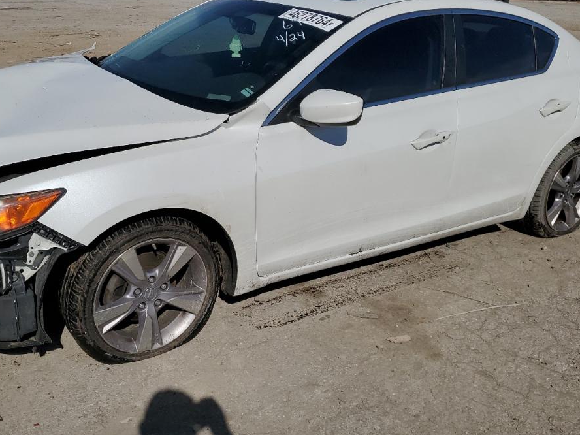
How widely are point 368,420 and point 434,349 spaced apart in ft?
2.34

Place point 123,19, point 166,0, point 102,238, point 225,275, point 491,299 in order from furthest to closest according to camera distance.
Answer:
1. point 166,0
2. point 123,19
3. point 491,299
4. point 225,275
5. point 102,238

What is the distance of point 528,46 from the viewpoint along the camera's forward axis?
4266 mm

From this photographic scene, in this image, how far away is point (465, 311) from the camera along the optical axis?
3868 millimetres

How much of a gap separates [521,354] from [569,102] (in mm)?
1794

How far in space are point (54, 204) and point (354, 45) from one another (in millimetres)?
1724

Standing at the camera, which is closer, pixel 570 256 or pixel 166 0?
pixel 570 256

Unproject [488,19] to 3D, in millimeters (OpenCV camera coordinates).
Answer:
(1188, -1190, 4049)

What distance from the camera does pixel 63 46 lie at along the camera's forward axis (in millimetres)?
12080

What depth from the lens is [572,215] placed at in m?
4.85

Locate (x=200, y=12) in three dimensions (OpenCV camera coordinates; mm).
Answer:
(-587, -1342, 4259)

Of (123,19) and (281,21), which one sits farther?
(123,19)

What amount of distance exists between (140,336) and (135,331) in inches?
2.4

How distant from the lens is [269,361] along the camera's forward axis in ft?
10.7

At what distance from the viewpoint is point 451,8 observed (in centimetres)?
386

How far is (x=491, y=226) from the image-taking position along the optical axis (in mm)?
5148

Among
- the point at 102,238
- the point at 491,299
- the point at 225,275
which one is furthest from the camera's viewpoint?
the point at 491,299

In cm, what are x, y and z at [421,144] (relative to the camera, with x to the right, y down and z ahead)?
(71, -40, 363)

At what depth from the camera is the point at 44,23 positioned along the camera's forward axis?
1550cm

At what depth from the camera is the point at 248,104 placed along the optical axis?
3.17 metres

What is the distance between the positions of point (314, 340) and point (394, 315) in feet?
1.81

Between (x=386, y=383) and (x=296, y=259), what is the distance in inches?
29.5

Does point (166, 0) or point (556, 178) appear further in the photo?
point (166, 0)
